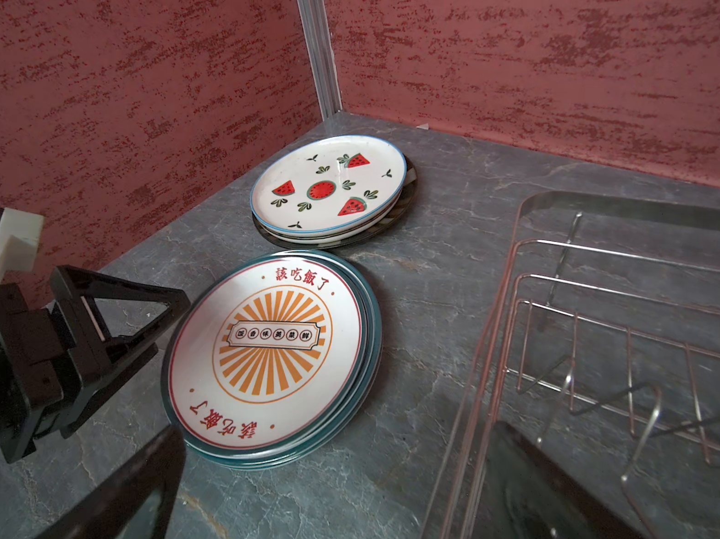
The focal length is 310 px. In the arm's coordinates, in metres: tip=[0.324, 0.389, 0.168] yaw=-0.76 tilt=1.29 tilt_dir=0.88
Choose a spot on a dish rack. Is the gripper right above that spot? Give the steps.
Dish rack: at (625, 357)
Spot straight below the gripper: (383, 532)
Offset right in the image ≈ 0.194 m
Offset up in the image ≈ 0.088 m
Image right, in the arm's axes = (cos(yaw), sin(yaw)) = (cos(-0.76), sin(-0.76)) = (0.725, -0.689)
Image up, in the arm's axes = (-sin(yaw), cos(yaw)) = (0.689, 0.725)
Move = offset right * image right + offset up * image up = 0.194 * (0.725, -0.689) + 0.088 * (0.689, 0.725) = (0.201, -0.070) m
New position = tip + move = (0.324, 0.389) + (0.201, -0.070) = (0.525, 0.319) m
Distance to move = sqrt(0.201^2 + (-0.070)^2) = 0.213 m
Lined up (within 0.02 m)? 0.213 >= 0.02, so no
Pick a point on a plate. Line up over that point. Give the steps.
Plate: at (331, 184)
Spot straight below the gripper: (383, 532)
Offset right in the image ≈ -0.018 m
Offset up in the image ≈ 0.339 m
Image right, in the arm's axes = (cos(yaw), sin(yaw)) = (cos(-0.76), sin(-0.76)) = (0.725, -0.689)
Image up, in the arm's axes = (-sin(yaw), cos(yaw)) = (0.689, 0.725)
Move = offset right * image right + offset up * image up = -0.018 * (0.725, -0.689) + 0.339 * (0.689, 0.725) = (0.221, 0.258) m
New position = tip + move = (0.324, 0.389) + (0.221, 0.258) = (0.545, 0.647) m
Distance to move = sqrt(0.221^2 + 0.258^2) = 0.340 m
Lined up already (within 0.02 m)? 0.340 >= 0.02, so no
